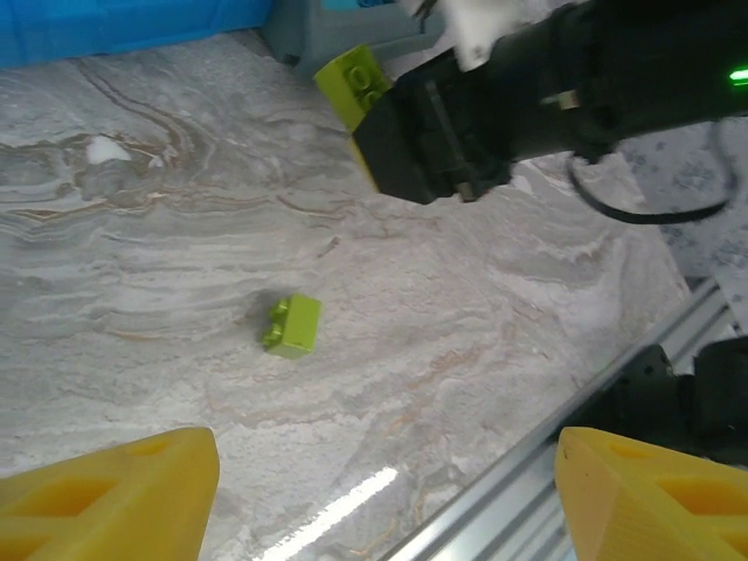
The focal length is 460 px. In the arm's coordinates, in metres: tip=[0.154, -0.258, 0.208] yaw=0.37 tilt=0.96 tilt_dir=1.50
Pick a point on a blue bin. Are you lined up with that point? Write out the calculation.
Blue bin: pixel (40, 29)
Going straight down, the gripper lands at: (197, 461)
Offset right in the picture ≈ -0.114 m
Offset up in the picture ≈ 0.193 m
Picture right, in the arm's axes = (cos(yaw), sin(yaw)) = (cos(0.37), sin(0.37)) = (0.932, 0.362)
Picture up, in the arm's axes = (-sin(yaw), cos(yaw)) = (-0.362, 0.932)
Move = offset right × picture right + offset up × picture up = -0.114 × (0.932, 0.362) + 0.193 × (-0.362, 0.932) = (-0.176, 0.139) m
Target = tip + move = (0.154, -0.258) + (-0.176, 0.139) = (-0.022, -0.119) m
Length of the move = √((-0.176)² + 0.139²) = 0.224 m
Lined up (within 0.02 m)? 0.224 ≥ 0.02, so no
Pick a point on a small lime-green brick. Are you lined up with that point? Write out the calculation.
Small lime-green brick: pixel (289, 338)
Going straight down, the gripper lands at: (197, 461)
Offset right in the picture ≈ 0.033 m
Offset up in the picture ≈ 0.066 m
Picture right, in the arm's axes = (cos(yaw), sin(yaw)) = (cos(0.37), sin(0.37)) = (0.932, 0.362)
Picture up, in the arm's axes = (-sin(yaw), cos(yaw)) = (-0.362, 0.932)
Move = offset right × picture right + offset up × picture up = 0.033 × (0.932, 0.362) + 0.066 × (-0.362, 0.932) = (0.007, 0.073) m
Target = tip + move = (0.154, -0.258) + (0.007, 0.073) = (0.161, -0.185) m
Length of the move = √(0.007² + 0.073²) = 0.073 m
Lined up (within 0.02 m)? 0.073 ≥ 0.02, so no
